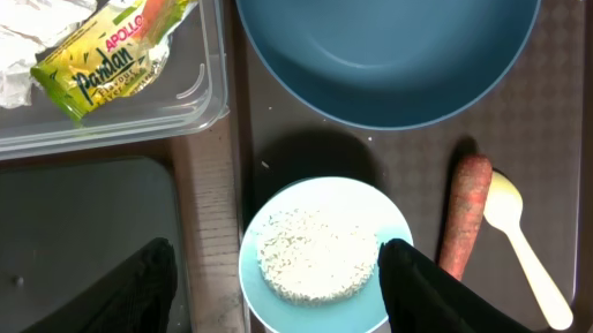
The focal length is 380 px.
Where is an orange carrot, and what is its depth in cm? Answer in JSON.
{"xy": [464, 211], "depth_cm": 28.2}
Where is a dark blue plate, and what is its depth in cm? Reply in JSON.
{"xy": [389, 10], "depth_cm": 28.2}
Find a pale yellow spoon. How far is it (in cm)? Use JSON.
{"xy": [522, 241], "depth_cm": 31.0}
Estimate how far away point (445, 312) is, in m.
0.061
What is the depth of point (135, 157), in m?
0.279
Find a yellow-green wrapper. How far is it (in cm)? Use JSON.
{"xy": [118, 38], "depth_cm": 25.7}
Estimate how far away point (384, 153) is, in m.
0.295
